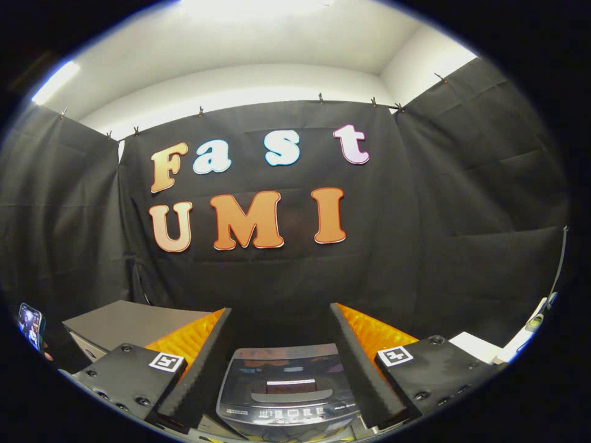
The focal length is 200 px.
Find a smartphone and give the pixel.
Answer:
[30, 327]

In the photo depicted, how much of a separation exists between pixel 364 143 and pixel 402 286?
981mm

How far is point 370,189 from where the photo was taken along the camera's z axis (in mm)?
1054

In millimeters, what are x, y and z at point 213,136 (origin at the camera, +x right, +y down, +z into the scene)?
(-522, -648, 1132)

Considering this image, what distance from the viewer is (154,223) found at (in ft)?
3.525

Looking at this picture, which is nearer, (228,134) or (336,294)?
(336,294)

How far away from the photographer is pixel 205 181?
3.514 feet

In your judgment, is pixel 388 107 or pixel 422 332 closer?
pixel 422 332

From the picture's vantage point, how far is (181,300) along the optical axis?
106.0 centimetres

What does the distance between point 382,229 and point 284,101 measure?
1.162 meters

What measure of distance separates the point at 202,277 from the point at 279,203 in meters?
0.661

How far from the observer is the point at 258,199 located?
103.8cm

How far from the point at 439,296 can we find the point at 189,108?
7.544ft

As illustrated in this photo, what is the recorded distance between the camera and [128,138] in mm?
1111

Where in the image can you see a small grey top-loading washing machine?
(285, 387)

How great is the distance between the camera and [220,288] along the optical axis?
1.033 m

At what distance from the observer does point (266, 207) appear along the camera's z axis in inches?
40.67

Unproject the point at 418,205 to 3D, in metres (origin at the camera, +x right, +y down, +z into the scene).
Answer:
(0.723, -0.117, 1.028)

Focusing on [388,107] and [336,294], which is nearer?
[336,294]
